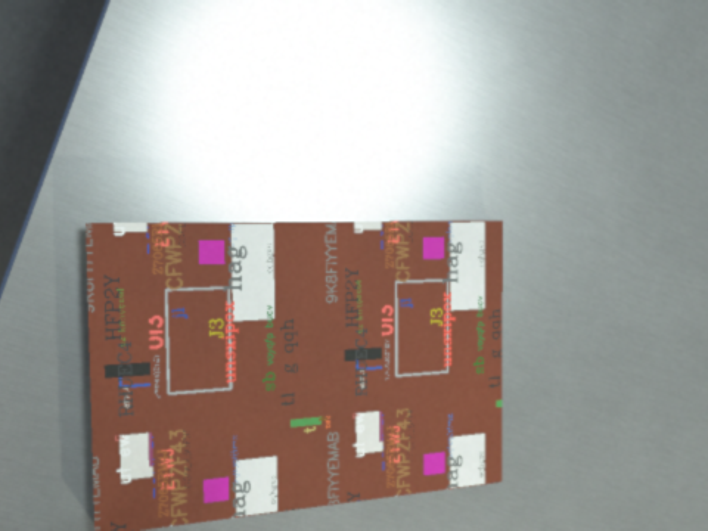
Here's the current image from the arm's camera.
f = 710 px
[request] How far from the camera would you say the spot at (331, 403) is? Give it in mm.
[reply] Roughly 363 millimeters
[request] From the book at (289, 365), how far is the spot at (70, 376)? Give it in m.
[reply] Roughly 0.104 meters
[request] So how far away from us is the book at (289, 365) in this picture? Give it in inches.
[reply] Roughly 14.0 inches
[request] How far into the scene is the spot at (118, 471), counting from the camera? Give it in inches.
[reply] Roughly 13.1 inches
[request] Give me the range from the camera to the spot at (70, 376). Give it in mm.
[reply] Roughly 337 millimeters
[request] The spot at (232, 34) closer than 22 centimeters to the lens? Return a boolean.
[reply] False
